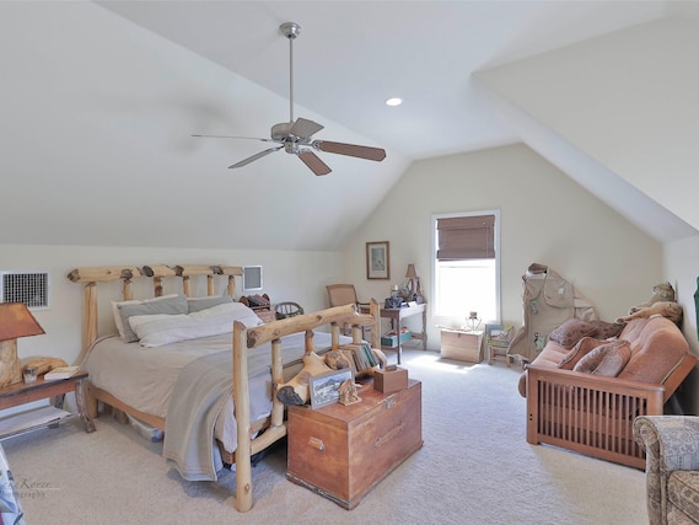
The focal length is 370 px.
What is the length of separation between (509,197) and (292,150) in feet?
11.4

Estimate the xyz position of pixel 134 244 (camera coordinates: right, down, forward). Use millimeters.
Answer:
(-2209, -189, 3788)

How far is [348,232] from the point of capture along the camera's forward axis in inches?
242

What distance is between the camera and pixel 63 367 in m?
2.96

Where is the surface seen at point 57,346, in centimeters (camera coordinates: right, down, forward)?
(-256, 73, 322)

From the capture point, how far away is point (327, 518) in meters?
1.96

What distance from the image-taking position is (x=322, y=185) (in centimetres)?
473

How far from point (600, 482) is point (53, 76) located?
413cm

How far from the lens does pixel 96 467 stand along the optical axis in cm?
244

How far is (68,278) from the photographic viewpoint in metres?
3.30

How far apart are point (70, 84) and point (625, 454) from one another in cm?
426

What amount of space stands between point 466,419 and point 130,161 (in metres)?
3.50

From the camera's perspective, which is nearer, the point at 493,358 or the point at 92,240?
the point at 92,240

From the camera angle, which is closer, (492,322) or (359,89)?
(359,89)

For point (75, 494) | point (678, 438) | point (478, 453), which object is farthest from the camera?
point (478, 453)

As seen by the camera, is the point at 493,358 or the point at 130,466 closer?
the point at 130,466

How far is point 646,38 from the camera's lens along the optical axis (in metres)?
2.40

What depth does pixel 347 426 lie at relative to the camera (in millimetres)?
1994

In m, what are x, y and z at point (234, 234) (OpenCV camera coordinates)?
(-1.42, -0.35, 4.54)

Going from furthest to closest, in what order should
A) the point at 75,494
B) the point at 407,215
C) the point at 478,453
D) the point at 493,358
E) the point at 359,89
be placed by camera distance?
the point at 407,215 > the point at 493,358 > the point at 359,89 > the point at 478,453 > the point at 75,494

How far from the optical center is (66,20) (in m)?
2.03

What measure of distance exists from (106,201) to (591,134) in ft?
12.5

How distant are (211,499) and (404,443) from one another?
123cm
